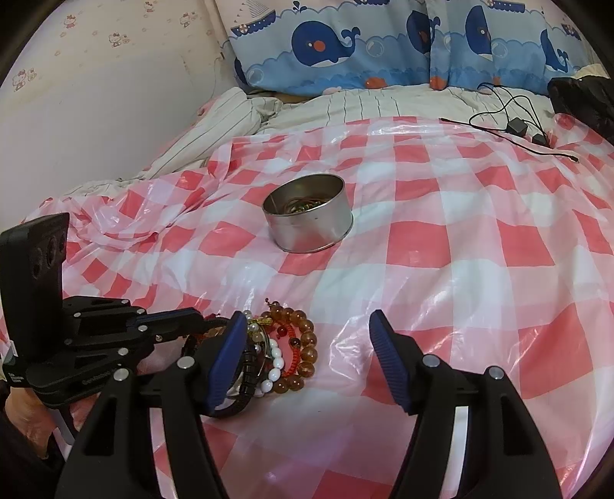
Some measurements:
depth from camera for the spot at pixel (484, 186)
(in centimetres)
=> 20.5 centimetres
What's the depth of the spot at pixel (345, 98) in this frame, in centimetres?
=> 69.3 centimetres
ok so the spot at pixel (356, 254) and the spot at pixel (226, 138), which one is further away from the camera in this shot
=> the spot at pixel (226, 138)
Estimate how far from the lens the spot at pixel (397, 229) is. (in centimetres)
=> 21.2 centimetres
